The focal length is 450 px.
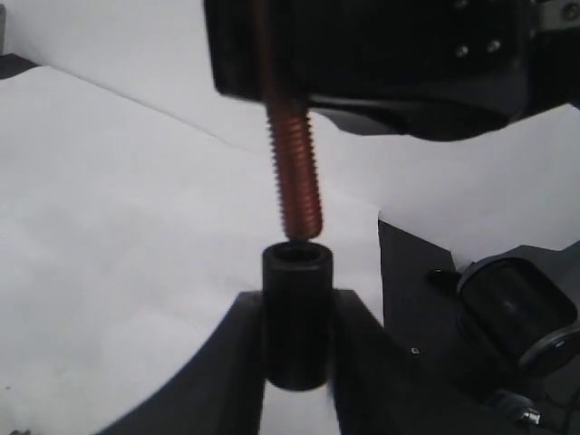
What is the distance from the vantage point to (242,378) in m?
0.078

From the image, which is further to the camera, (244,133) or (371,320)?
(244,133)

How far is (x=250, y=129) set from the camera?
0.694 meters

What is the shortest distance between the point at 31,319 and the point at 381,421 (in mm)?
373

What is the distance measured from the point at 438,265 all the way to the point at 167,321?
42.8 centimetres

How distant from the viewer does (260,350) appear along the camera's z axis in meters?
0.102

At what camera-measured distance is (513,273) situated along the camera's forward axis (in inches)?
15.85

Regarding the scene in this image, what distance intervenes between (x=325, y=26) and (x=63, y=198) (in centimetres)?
46.1

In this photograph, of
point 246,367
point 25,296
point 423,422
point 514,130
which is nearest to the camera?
point 423,422

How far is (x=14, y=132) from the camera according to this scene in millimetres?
542

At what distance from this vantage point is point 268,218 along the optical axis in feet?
1.949

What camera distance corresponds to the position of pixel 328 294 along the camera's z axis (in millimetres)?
106

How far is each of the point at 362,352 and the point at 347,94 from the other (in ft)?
0.189

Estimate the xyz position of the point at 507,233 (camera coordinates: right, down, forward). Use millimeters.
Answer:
(332, 54, 690)

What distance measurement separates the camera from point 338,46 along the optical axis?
0.103 m

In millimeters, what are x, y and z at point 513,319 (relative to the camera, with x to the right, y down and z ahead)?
(191, 104, 387)

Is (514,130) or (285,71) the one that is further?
(514,130)

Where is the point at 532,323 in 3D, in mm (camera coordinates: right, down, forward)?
(201, 105, 376)

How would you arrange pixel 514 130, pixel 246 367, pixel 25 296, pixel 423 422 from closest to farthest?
pixel 423 422 → pixel 246 367 → pixel 25 296 → pixel 514 130

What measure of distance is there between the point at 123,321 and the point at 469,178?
0.505 m

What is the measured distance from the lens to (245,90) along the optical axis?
0.108 meters

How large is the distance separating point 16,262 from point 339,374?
1.279 ft

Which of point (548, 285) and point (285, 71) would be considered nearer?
point (285, 71)
